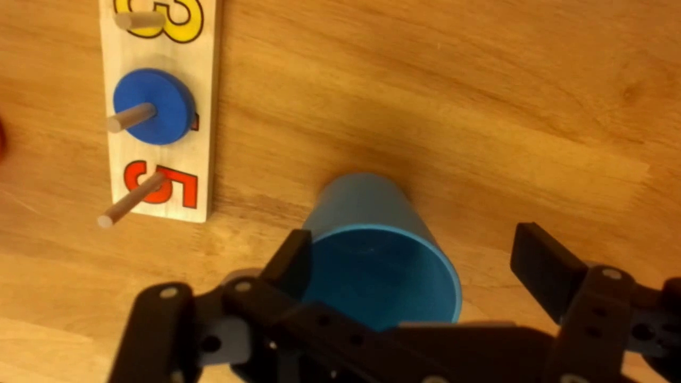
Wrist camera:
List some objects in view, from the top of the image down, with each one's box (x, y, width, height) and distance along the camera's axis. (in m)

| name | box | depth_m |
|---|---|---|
| wooden number peg board | [99, 0, 122, 222] | 0.194 |
| blue wooden disc | [113, 69, 82, 76] | 0.193 |
| blue plastic cup | [302, 173, 160, 158] | 0.230 |

